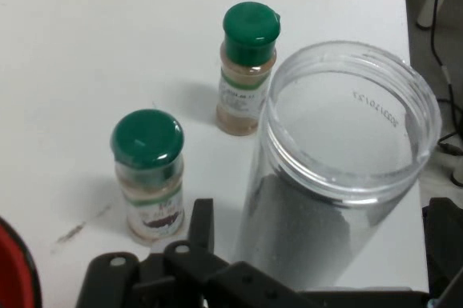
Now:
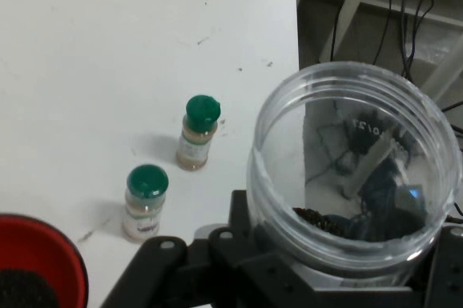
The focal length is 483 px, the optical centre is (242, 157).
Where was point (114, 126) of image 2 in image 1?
[129, 70]
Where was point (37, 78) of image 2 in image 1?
[28, 7]
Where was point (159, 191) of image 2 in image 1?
[168, 156]
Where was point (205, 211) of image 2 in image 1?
hidden
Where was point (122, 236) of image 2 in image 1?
[126, 233]
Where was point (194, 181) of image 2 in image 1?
[243, 150]
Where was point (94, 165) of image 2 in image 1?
[95, 125]
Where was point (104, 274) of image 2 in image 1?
hidden
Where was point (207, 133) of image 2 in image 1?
[259, 67]
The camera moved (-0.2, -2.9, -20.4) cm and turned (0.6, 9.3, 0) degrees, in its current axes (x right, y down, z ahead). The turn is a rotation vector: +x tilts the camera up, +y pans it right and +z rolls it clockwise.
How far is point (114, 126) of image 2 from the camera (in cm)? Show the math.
In image 1: (129, 70)
Lens distortion: small
Corrected for the turn = (129, 70) rotated by (-0.6, -9.3, 0) degrees = (43, 71)
Disparity in x = 43 - 114 = -71 px
Pixels from centre = 43 - 242 = -199 px
Depth = (focal length × move right - pixels from centre × move ahead) / disparity = (483 × (-0.2) - (-199) × (-20.4)) / (-71) = (-96.6 - 4059.6) / (-71) = -4156.2 / (-71) = 58.5 cm
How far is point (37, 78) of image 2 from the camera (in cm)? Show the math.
In image 1: (28, 7)
Lens distortion: small
Corrected for the turn = (28, 7) rotated by (-0.6, -9.3, 0) degrees = (-73, -1)
Disparity in x = -73 - 37 = -110 px
Pixels from centre = -73 - 242 = -315 px
Depth = (focal length × move right - pixels from centre × move ahead) / disparity = (483 × (-0.2) - (-315) × (-20.4)) / (-110) = (-96.6 - 6426) / (-110) = -6522.6 / (-110) = 59.3 cm
